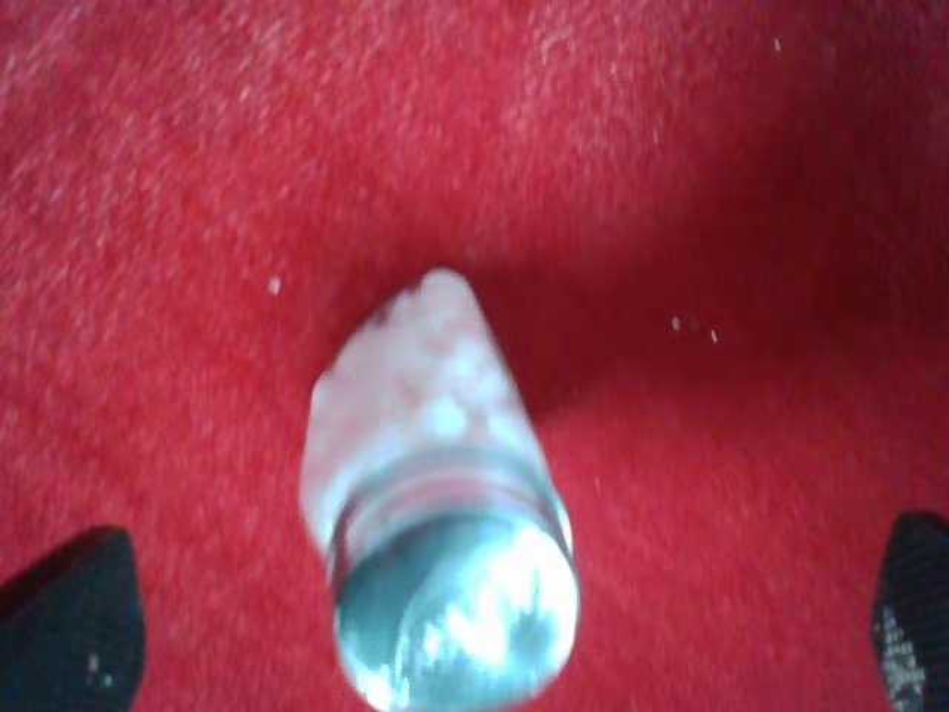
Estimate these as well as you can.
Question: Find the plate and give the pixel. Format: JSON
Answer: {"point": null}

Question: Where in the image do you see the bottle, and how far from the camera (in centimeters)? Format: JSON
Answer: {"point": [438, 490], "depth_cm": 11.8}

